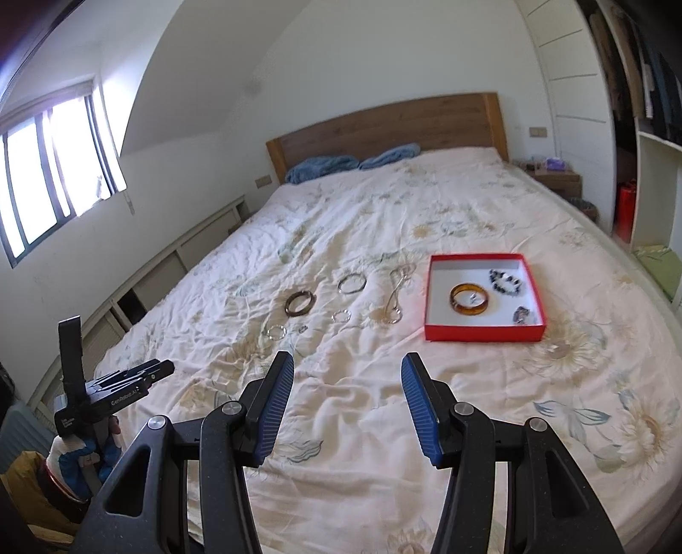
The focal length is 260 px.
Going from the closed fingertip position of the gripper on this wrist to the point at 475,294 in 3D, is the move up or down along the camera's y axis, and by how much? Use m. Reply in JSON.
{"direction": "up", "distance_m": 0.029}

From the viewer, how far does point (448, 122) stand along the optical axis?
1.50 metres

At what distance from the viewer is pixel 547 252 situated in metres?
0.46

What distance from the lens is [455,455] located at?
0.06 m

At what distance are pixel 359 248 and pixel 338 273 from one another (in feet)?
0.42

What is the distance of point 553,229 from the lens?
1.745 ft

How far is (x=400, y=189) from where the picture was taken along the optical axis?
1.15 metres

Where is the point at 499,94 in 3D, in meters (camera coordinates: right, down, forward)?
(1.119, -1.447, 1.283)

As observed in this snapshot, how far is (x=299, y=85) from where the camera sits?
1.59 metres

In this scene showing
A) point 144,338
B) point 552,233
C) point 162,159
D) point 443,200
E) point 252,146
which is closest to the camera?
point 552,233

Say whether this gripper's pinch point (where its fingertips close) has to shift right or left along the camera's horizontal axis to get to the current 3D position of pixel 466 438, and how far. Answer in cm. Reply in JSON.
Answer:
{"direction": "right", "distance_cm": 3.2}

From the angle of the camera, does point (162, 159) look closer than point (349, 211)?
No

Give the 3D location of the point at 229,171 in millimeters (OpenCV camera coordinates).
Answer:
(-1090, -1101, 2087)

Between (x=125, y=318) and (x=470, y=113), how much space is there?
8.676ft

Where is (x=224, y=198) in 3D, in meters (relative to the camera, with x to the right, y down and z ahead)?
(-1.088, -0.819, 2.051)

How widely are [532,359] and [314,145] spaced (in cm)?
204.1

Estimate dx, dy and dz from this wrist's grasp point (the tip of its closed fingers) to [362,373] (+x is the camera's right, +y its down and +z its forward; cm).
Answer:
(2.3, 9.4, 27.4)

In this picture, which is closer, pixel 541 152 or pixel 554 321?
pixel 554 321

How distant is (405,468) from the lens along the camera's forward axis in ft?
0.81

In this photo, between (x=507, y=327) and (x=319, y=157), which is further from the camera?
(x=319, y=157)

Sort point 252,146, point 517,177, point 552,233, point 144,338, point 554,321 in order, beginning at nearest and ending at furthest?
point 554,321 < point 552,233 < point 144,338 < point 517,177 < point 252,146

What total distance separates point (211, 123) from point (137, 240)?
4.279 ft

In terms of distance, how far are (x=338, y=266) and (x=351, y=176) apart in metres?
1.01

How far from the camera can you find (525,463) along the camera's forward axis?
0.157 ft

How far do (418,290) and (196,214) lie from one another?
1.90 m

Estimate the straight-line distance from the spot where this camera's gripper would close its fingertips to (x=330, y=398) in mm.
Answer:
273

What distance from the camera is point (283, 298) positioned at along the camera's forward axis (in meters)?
0.63
